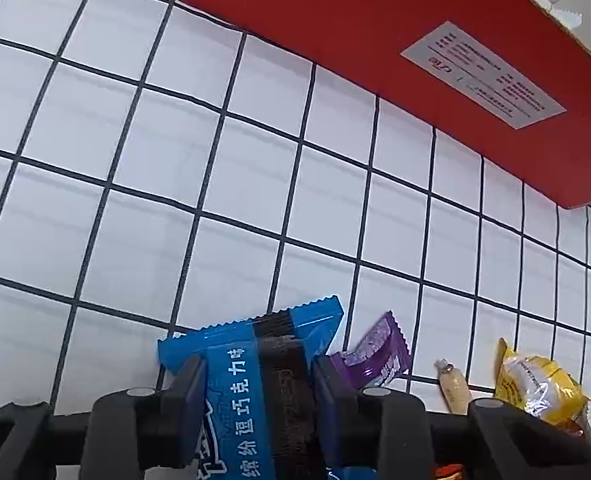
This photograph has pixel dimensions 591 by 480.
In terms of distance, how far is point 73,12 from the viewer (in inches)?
7.52

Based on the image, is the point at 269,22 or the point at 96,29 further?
the point at 269,22

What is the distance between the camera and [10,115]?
0.565 ft

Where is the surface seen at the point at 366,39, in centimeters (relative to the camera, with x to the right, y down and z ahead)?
(3.2, -8.8, 21.4)

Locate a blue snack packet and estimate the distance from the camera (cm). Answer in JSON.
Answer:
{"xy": [264, 406], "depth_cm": 14.0}

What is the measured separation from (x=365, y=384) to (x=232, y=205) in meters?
0.09

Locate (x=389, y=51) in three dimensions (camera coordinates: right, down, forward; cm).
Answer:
(4.3, -8.4, 21.6)

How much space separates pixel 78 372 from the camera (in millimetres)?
167

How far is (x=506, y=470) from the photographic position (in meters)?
0.07

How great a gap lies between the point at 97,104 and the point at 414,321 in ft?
0.56

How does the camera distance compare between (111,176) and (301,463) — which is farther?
(111,176)

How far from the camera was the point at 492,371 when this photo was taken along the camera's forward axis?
0.25 meters

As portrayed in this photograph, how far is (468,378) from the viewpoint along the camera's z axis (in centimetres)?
24.5

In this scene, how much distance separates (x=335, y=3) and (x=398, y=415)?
166 mm

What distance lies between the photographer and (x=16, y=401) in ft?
0.51

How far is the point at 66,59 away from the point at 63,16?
2.2 cm

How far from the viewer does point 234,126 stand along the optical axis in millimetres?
215

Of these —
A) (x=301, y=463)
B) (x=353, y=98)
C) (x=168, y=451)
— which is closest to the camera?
(x=168, y=451)
